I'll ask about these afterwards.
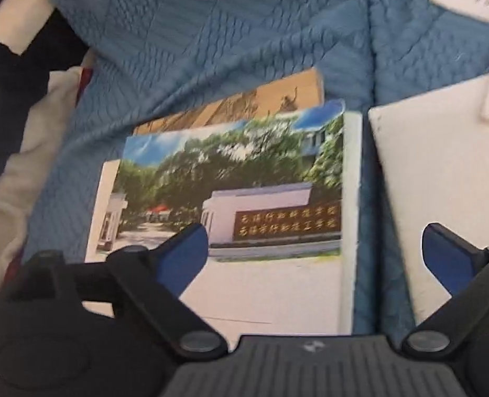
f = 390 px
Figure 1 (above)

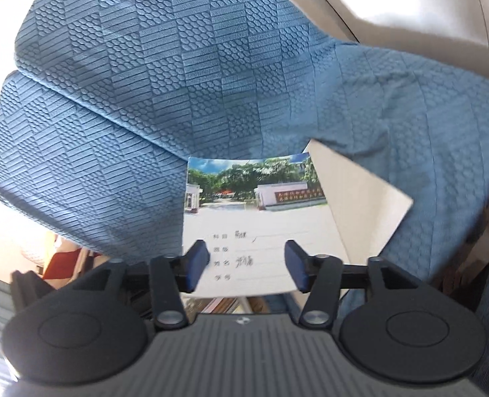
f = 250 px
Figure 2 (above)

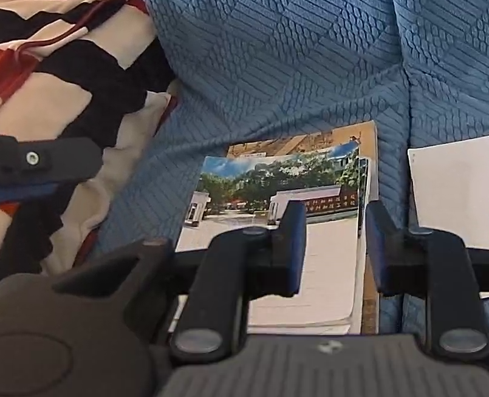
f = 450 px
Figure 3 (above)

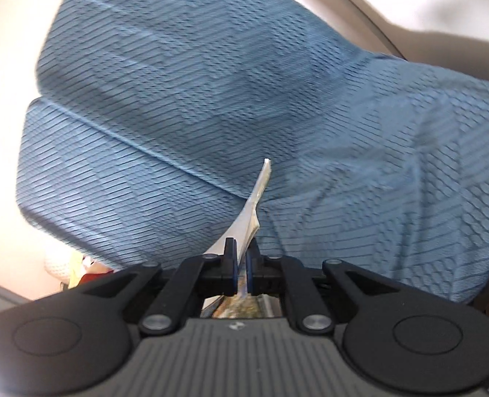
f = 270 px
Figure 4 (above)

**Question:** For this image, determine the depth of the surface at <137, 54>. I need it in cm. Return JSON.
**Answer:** {"value_cm": 36.6}

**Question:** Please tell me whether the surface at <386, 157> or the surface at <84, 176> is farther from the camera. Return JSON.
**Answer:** {"value": "surface at <84, 176>"}

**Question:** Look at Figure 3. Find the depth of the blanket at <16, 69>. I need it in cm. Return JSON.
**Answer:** {"value_cm": 52.3}

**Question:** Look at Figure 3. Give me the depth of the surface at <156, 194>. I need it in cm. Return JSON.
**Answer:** {"value_cm": 54.8}

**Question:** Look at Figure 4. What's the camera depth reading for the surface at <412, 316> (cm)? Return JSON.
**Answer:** {"value_cm": 5.4}

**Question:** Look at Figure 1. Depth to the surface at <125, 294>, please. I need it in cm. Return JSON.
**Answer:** {"value_cm": 7.9}

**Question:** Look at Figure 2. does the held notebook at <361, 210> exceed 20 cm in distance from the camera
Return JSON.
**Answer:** {"value": true}

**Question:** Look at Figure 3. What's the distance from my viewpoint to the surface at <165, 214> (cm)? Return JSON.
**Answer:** {"value_cm": 52.4}

